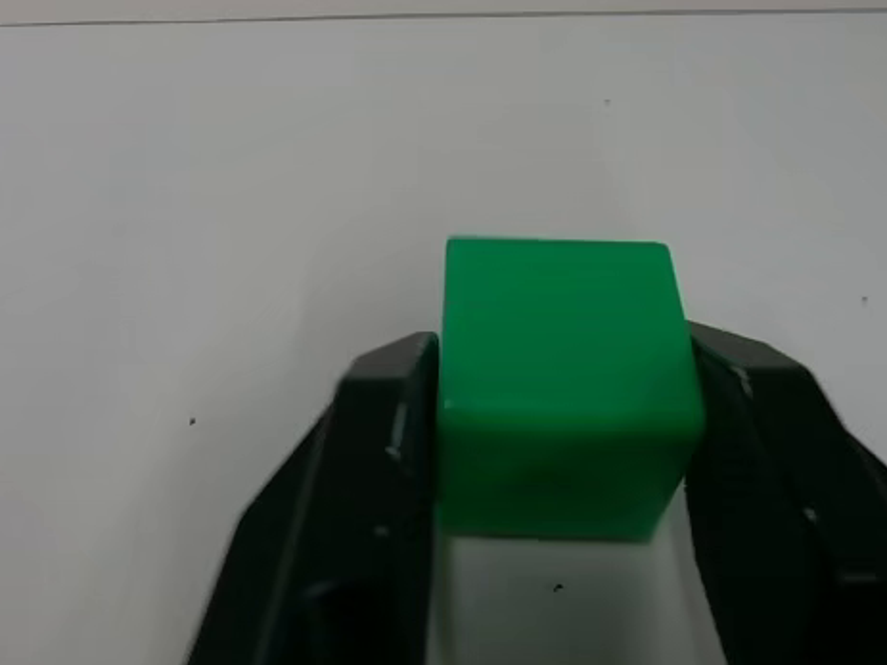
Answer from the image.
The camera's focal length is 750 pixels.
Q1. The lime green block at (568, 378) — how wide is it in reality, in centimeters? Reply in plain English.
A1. It measures about 2.7 centimeters.

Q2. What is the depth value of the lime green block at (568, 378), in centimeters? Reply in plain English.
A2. Looks like 7.9 centimeters.

